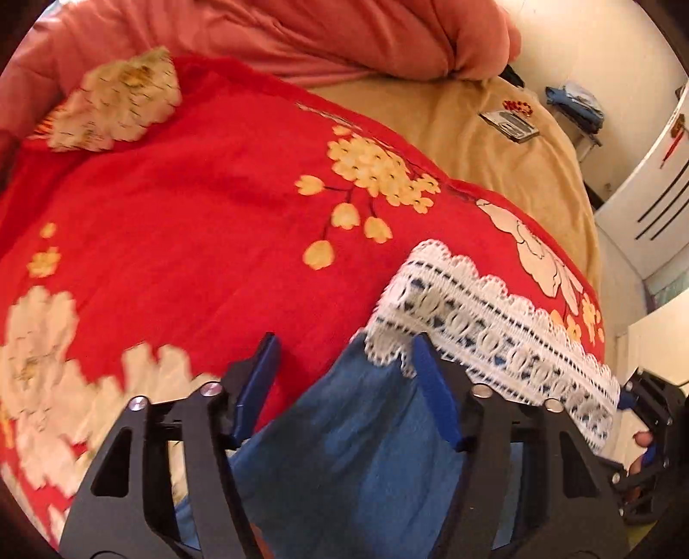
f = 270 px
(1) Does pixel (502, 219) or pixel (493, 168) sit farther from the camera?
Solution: pixel (493, 168)
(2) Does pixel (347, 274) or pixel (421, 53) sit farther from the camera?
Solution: pixel (421, 53)
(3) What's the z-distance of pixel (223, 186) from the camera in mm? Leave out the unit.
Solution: 157
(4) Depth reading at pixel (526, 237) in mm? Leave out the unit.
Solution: 164
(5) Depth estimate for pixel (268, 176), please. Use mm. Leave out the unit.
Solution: 160
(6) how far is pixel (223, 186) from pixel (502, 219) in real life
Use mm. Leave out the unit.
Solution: 200
